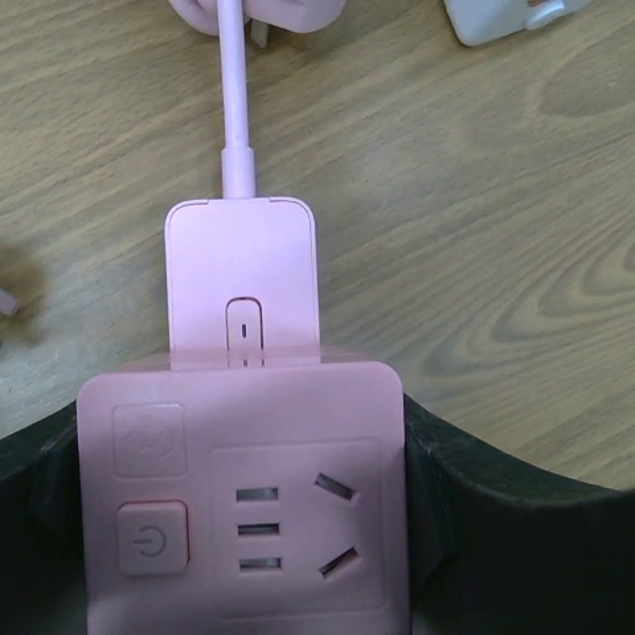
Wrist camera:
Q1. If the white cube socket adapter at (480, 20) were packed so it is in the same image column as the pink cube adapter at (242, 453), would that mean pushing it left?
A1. Yes.

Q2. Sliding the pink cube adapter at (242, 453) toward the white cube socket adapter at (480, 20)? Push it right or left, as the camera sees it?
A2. Right.

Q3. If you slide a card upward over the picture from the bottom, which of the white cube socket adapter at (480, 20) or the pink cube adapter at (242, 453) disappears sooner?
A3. The pink cube adapter.

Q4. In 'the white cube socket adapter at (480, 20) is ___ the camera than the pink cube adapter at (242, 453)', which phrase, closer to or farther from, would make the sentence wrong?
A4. Closer to.

